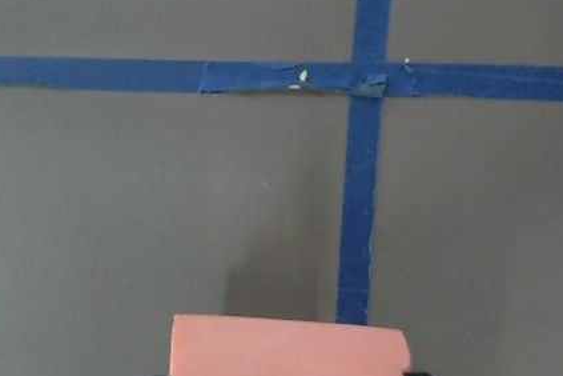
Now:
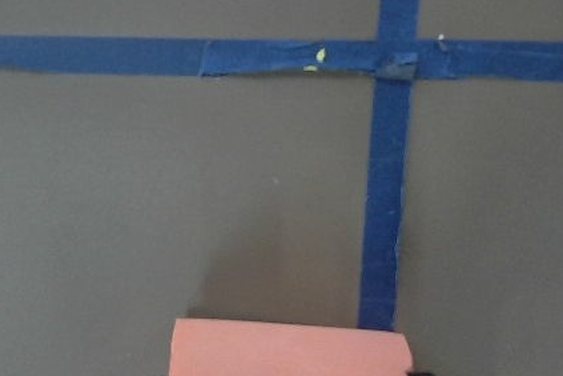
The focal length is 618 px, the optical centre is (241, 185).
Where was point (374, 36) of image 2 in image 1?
[349, 59]
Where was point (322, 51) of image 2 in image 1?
[305, 72]
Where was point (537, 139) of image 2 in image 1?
[491, 149]
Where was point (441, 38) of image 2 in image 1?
[406, 61]
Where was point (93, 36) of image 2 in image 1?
[106, 58]
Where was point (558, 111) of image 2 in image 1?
[509, 124]
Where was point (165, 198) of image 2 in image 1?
[168, 199]
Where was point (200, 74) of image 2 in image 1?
[199, 91]
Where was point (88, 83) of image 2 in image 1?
[101, 98]
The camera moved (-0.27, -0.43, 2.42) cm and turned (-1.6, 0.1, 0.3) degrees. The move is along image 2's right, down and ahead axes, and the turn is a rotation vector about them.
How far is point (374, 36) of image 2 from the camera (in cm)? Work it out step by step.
Same point in image 1: (349, 59)
Lens distortion: small
Without the rotation = (349, 59) rotated by (1.6, -0.1, -0.3) degrees = (348, 40)
Parallax in x = 348 − 374 = -26 px
Pixels from centre = 348 − 241 = 107 px
Depth = (focal length × move right − pixels from centre × move ahead) / parallax = (618 × (-0.27) − 107 × 2.42) / (-26) = (-166.86 − 258.94) / (-26) = -425.8 / (-26) = 16.4 cm
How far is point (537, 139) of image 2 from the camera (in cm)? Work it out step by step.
Same point in image 1: (491, 149)
Lens distortion: small
Without the rotation = (491, 149) rotated by (1.6, -0.1, -0.3) degrees = (490, 130)
Parallax in x = 490 − 537 = -47 px
Pixels from centre = 490 − 241 = 249 px
Depth = (focal length × move right − pixels from centre × move ahead) / parallax = (618 × (-0.27) − 249 × 2.42) / (-47) = (-166.86 − 602.58) / (-47) = -769.44 / (-47) = 16.4 cm
